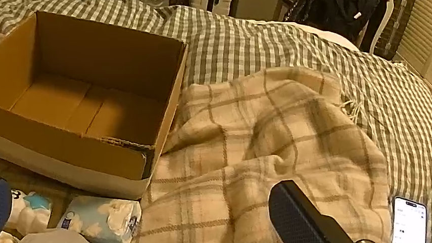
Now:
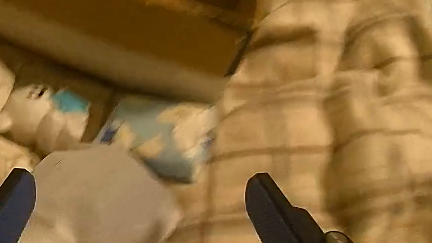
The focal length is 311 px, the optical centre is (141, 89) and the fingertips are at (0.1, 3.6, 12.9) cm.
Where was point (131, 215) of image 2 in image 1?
out of view
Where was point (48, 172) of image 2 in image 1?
out of view
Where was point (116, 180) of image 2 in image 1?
out of view
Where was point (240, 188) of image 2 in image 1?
out of view
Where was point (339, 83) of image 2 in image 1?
[239, 171]
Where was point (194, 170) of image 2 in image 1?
out of view
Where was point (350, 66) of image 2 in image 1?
[254, 154]
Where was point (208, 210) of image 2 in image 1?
out of view
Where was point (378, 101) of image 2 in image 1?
[272, 180]
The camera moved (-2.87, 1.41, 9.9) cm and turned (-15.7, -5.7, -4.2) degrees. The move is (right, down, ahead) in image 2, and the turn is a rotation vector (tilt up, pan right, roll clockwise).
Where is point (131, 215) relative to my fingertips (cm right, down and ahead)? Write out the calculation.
In image 1: out of view, so can't triangulate
Depth by eye ≈ 13.8 cm
Right of the camera ≈ -0.5 cm
Down from the camera ≈ 5.9 cm
Offset = (right, down, depth) - fingertips = (-0.5, 5.9, 13.8) - (0.1, 3.6, 12.9) = (-0.6, 2.3, 0.9) cm
Would the fingertips close on that exact spot? no
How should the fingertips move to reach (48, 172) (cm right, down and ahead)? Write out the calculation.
In image 1: out of view, so can't triangulate
Depth by eye ≈ 14.0 cm
Right of the camera ≈ -4.5 cm
Down from the camera ≈ 4.0 cm
Offset = (right, down, depth) - fingertips = (-4.5, 4.0, 14.0) - (0.1, 3.6, 12.9) = (-4.6, 0.4, 1.1) cm
Would the fingertips close on that exact spot? maybe
